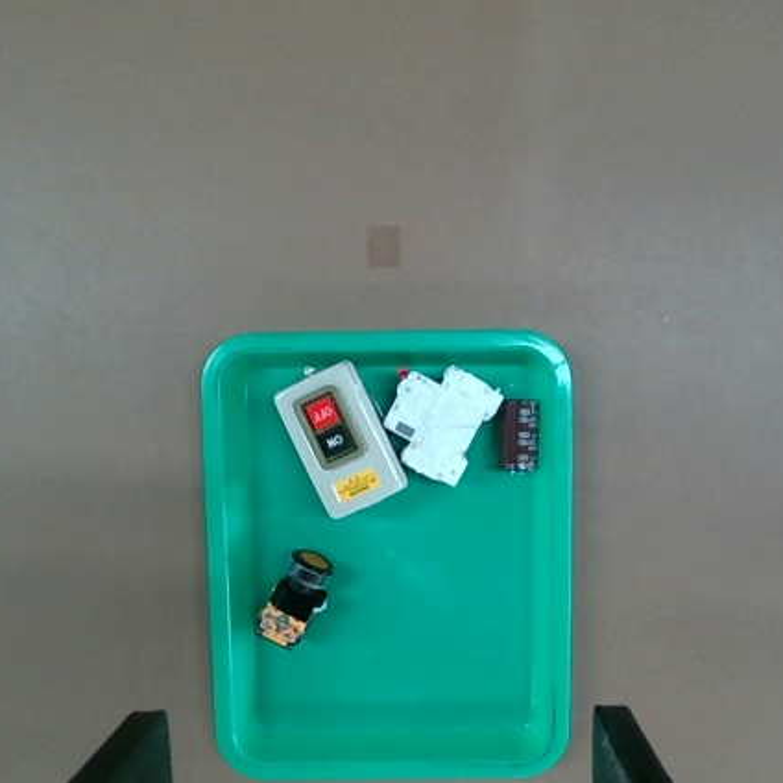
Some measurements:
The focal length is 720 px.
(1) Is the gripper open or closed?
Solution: It is open.
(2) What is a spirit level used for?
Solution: It is used to check whether a surface is perfectly horizontal or vertical.
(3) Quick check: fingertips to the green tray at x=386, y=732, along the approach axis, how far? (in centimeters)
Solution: 37.6
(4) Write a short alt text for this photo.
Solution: Electrical parts in a green tray
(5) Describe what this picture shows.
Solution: A green tray on a brownish-grey surface holds a grey on/off switch box, a white circuit breaker, a dark cylindrical capacitor and a push button with a black body, with two dark gripper fingers at the bottom edge.
